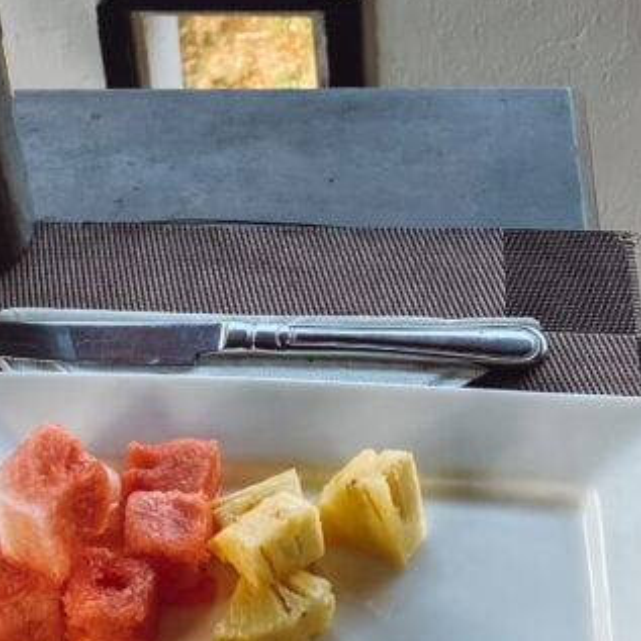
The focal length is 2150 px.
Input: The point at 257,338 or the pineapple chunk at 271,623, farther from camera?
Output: Measured from the camera, the farther of the point at 257,338 and the pineapple chunk at 271,623 is the point at 257,338.
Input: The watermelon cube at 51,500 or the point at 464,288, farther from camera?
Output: Measured from the camera, the farther of the watermelon cube at 51,500 and the point at 464,288 is the point at 464,288.
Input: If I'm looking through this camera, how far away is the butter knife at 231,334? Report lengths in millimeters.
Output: The butter knife at 231,334 appears at a camera distance of 741 mm.
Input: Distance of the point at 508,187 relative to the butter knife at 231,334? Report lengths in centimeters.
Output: The actual distance between the butter knife at 231,334 and the point at 508,187 is close to 13.7 cm.
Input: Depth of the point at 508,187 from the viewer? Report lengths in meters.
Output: In this image, the depth of the point at 508,187 is roughly 0.816 m.
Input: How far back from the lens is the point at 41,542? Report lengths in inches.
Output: The point at 41,542 appears at a camera distance of 25.6 in.
